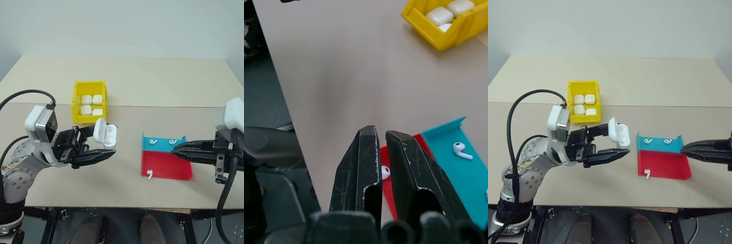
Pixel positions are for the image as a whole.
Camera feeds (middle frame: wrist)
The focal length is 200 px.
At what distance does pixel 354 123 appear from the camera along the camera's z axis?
0.312m

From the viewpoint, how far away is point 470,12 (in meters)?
0.321

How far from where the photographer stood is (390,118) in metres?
0.312

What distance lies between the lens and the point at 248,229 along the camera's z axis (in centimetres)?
38.2

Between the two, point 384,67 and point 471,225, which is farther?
point 384,67

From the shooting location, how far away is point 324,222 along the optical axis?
46 mm

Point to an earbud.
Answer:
(384,171)

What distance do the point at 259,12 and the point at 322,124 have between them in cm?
35.1

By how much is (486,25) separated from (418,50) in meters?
0.145

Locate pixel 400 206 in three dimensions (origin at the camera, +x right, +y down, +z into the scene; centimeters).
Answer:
(1.2, 3.0, 7.1)

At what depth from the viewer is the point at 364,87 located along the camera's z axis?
0.345 m

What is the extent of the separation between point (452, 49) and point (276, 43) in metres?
0.350

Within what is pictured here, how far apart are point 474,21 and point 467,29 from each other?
0.017 m

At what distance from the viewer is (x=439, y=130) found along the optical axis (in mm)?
278

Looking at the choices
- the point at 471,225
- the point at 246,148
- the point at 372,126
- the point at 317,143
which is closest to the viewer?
the point at 471,225

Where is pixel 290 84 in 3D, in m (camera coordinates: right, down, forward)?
(-0.133, -0.067, 0.357)

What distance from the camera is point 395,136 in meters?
0.083
